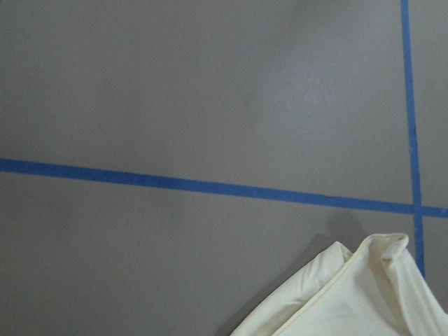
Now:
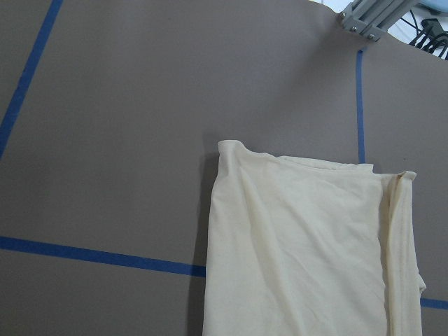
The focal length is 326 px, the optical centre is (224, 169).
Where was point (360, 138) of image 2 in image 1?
[406, 29]
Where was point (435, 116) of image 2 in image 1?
out of view
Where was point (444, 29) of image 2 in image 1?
out of view
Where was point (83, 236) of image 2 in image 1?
[83, 153]
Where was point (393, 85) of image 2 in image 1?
out of view
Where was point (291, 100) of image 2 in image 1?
out of view
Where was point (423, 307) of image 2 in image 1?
out of view
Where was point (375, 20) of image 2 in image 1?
out of view
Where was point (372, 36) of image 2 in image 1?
out of view
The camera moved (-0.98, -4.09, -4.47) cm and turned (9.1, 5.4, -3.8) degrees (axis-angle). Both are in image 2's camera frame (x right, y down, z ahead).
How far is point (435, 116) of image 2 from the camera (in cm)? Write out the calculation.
In image 1: out of view, so can't triangulate
Depth ~ 50.8 cm
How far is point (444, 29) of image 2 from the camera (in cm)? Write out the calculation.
In image 1: out of view, so can't triangulate
Depth ~ 74.0 cm
